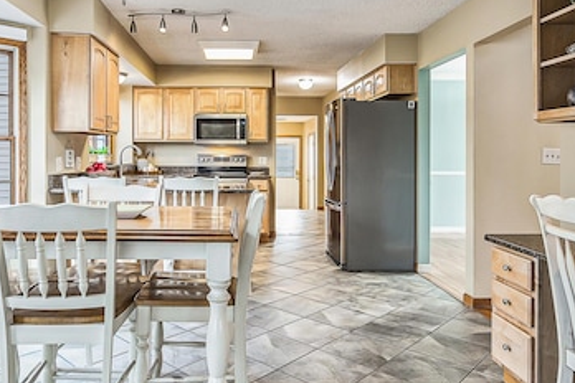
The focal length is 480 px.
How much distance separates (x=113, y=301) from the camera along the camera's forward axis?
1.59m

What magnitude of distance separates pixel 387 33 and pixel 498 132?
1613 millimetres

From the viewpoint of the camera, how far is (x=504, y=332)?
8.26 feet

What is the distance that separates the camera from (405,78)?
502cm

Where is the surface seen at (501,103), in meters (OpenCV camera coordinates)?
(1.66, -0.71, 3.91)

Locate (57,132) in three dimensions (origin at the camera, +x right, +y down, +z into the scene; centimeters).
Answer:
(-186, -48, 369)

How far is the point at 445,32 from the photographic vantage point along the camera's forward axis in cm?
435

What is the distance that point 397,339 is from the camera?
319 centimetres

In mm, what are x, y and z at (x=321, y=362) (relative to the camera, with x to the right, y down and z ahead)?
(176, 950, 2786)

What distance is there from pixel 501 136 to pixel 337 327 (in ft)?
6.55

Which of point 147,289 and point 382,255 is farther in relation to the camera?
point 382,255

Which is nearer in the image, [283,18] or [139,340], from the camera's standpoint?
[139,340]

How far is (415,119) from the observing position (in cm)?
500

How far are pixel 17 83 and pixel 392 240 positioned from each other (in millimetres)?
3733

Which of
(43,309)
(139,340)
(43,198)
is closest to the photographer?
(43,309)

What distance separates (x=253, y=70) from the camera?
21.2 feet

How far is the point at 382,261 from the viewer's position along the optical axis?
198 inches

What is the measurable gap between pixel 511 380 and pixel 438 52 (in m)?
2.95

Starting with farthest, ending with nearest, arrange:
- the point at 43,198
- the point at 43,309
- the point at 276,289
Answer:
the point at 276,289, the point at 43,198, the point at 43,309

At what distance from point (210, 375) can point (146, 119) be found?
200 inches

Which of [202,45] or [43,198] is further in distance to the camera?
[202,45]

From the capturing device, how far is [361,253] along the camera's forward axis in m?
5.01

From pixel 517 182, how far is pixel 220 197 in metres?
3.30
